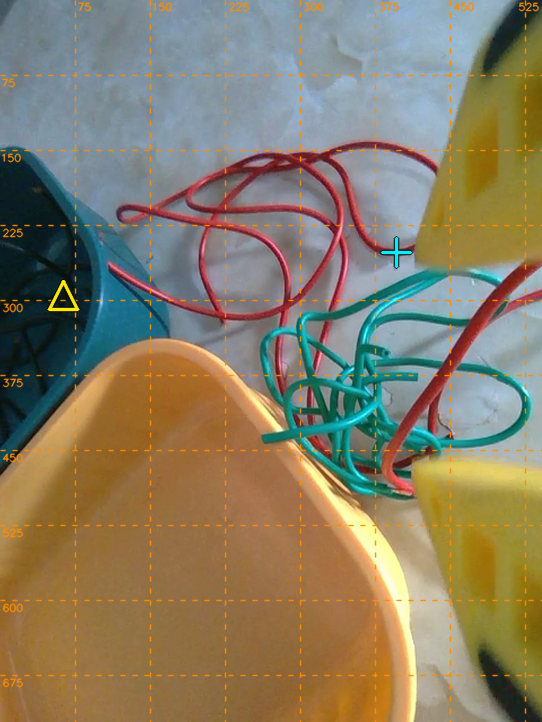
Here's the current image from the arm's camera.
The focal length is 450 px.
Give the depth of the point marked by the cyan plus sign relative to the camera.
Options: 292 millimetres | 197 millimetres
197 millimetres
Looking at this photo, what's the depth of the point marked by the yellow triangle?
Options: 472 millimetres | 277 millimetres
277 millimetres
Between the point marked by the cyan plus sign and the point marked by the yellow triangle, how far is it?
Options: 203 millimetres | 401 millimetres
203 millimetres
